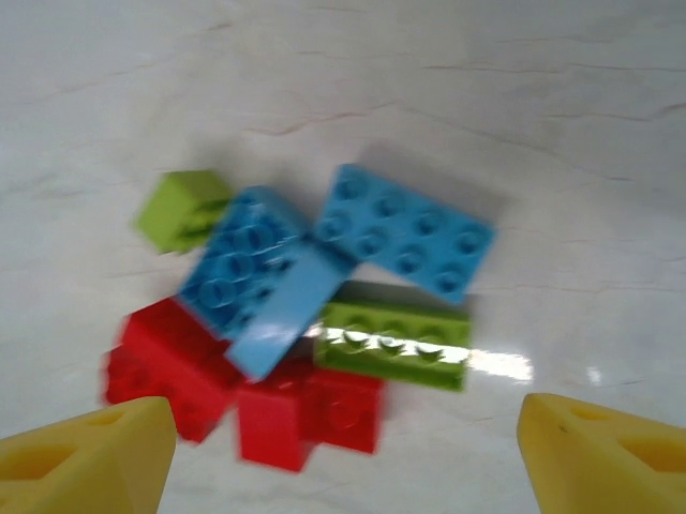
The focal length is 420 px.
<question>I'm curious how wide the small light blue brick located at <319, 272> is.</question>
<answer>Approximately 2.0 cm.</answer>
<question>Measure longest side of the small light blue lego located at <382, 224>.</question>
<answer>It measures roughly 6.2 cm.</answer>
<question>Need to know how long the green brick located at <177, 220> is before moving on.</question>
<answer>around 4.3 cm</answer>
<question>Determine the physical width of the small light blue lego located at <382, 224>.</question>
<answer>Close to 3.1 cm.</answer>
